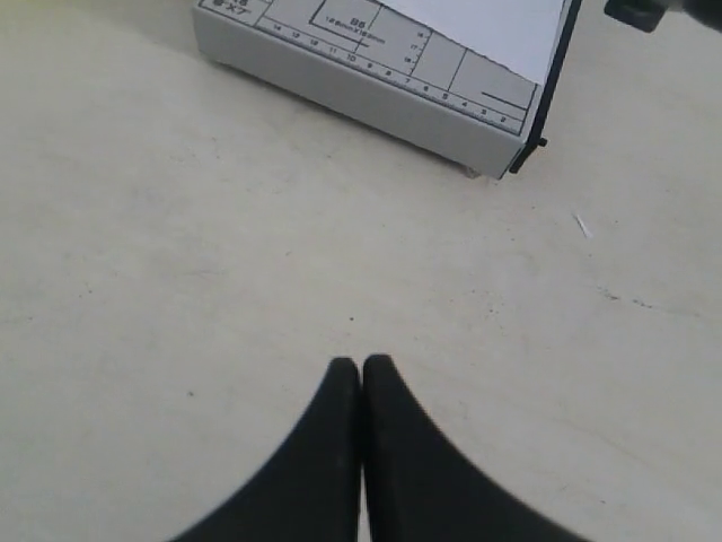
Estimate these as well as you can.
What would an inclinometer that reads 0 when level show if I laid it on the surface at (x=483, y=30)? 0°.
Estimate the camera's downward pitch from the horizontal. 63°.
